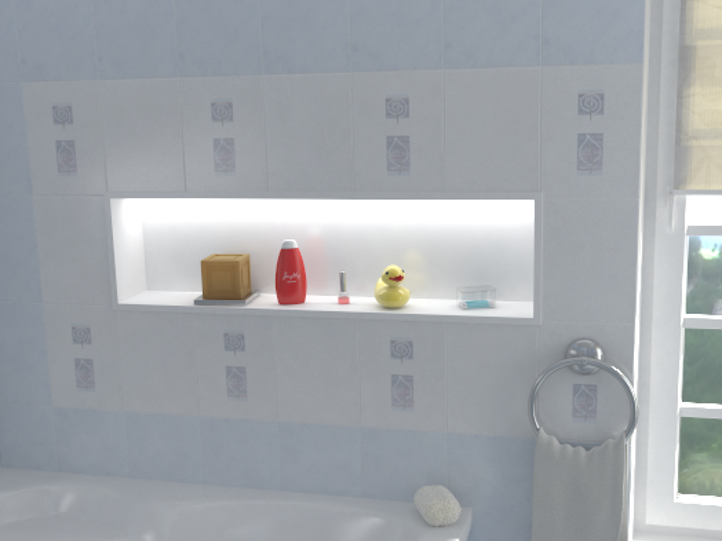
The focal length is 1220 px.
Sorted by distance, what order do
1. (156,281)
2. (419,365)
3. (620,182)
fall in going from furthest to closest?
(156,281)
(419,365)
(620,182)

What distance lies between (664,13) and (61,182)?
5.79 ft

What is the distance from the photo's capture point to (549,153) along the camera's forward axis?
3223 mm

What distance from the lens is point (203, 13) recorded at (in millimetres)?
3416

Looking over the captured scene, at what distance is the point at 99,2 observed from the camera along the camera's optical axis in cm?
349

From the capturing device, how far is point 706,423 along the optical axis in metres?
3.44

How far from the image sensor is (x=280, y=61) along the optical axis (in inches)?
133

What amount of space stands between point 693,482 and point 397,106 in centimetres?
135

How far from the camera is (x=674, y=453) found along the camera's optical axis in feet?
11.4

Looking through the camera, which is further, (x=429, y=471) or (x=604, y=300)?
(x=429, y=471)

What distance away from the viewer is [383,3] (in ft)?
10.7

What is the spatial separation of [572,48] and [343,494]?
141 centimetres

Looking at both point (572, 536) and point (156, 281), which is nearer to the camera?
point (572, 536)

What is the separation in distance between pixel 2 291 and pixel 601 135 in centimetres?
187

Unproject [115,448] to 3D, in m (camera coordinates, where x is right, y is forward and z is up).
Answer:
(-0.77, 3.75, -0.55)

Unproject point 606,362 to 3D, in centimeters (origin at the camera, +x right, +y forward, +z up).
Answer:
(65, 324, -24)

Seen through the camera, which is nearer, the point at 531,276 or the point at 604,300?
the point at 604,300

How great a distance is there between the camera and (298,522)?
3.52 m

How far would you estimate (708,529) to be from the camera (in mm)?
3472

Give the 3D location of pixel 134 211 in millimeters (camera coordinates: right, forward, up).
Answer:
(-696, 3746, 181)

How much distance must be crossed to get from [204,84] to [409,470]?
1238 millimetres

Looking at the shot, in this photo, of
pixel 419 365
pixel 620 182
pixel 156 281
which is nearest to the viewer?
pixel 620 182

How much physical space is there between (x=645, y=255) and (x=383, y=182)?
0.75 m
